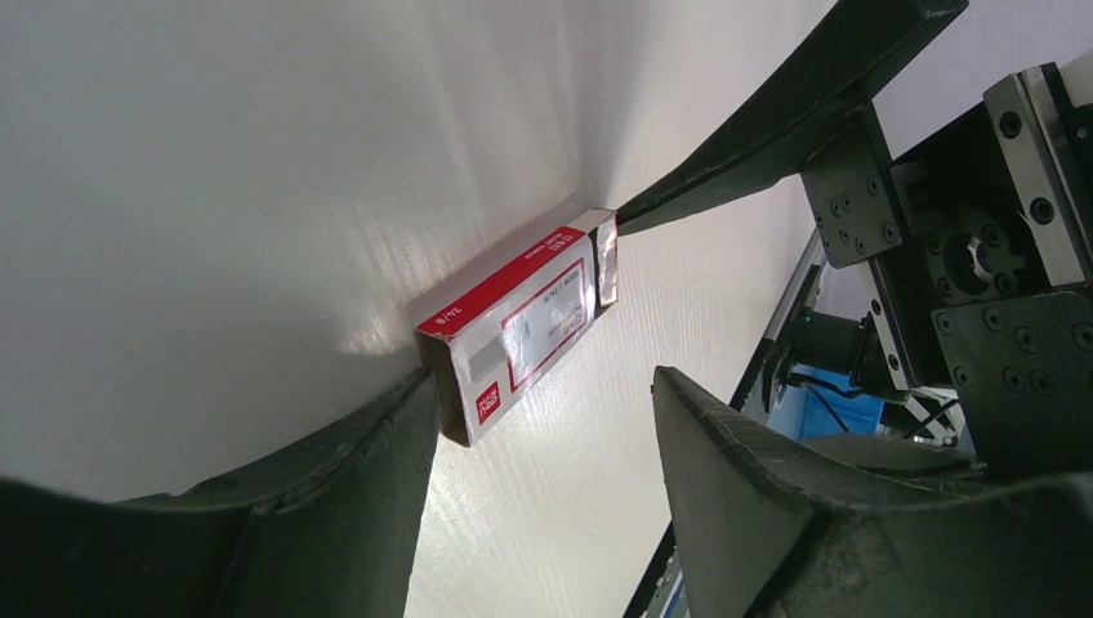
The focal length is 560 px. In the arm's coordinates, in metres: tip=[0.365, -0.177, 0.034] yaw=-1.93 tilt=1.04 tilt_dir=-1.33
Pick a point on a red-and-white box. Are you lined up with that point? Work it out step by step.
Red-and-white box: pixel (495, 340)
Spot straight below the gripper: (500, 364)
Offset right in the image: about -0.002 m
Offset up in the image: about 0.007 m
Image right, in the arm's axes = (cos(yaw), sin(yaw)) = (cos(-1.93), sin(-1.93)) = (-0.352, -0.936)
Image up, in the arm's axes = (-sin(yaw), cos(yaw)) = (0.936, -0.352)
Move = offset right * image right + offset up * image up = -0.002 * (-0.352, -0.936) + 0.007 * (0.936, -0.352) = (0.007, -0.001) m
Goal = tip + move = (0.365, -0.177) + (0.007, -0.001) = (0.372, -0.178) m
Distance to move = sqrt(0.007^2 + (-0.001)^2) = 0.007 m
Lined up (within 0.02 m)? 0.007 < 0.02, so yes
